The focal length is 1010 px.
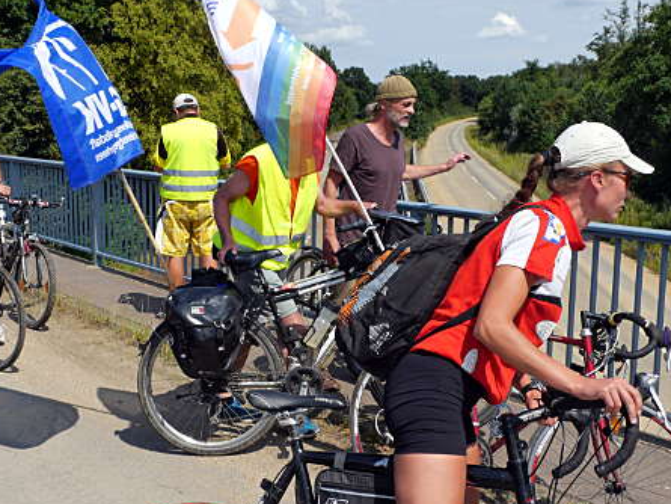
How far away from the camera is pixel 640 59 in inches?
2267

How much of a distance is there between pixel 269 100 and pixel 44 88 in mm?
2703

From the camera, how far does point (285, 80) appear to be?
5230mm

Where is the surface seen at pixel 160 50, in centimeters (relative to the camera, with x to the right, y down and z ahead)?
(-724, -832, 4169)

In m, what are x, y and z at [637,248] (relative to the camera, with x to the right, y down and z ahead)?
(1.74, -0.02, 5.99)

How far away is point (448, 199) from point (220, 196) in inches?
1988

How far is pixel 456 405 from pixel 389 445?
109 inches

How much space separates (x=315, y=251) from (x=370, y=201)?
929mm

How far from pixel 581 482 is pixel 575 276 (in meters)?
1.20

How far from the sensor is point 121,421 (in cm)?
627

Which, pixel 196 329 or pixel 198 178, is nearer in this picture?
pixel 196 329

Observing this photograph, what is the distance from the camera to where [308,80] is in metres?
5.24

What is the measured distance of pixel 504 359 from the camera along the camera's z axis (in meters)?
2.76

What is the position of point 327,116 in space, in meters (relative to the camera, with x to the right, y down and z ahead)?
(-0.04, -0.71, 5.38)

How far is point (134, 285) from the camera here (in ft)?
34.0

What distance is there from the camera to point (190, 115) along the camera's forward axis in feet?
28.0

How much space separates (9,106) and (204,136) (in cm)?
3411

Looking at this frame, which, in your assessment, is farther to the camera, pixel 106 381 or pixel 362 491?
pixel 106 381

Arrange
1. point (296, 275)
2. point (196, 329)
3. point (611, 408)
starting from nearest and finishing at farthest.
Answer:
point (611, 408)
point (196, 329)
point (296, 275)

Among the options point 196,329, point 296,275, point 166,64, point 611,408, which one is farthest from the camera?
point 166,64

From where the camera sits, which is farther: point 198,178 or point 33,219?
point 33,219

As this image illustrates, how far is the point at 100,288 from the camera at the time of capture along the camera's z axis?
1018 centimetres

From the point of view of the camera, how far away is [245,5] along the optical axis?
17.7 feet
